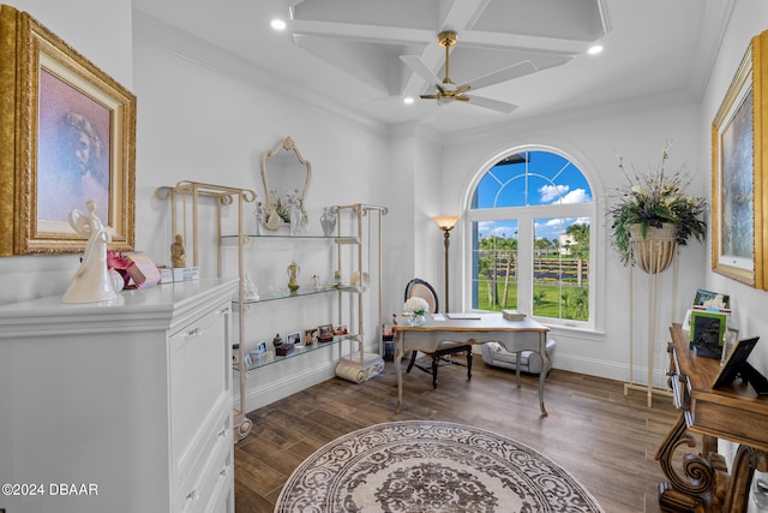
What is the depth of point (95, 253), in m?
1.10
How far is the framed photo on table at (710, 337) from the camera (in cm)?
179.6
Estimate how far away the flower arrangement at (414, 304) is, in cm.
321.7
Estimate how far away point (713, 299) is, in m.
2.22
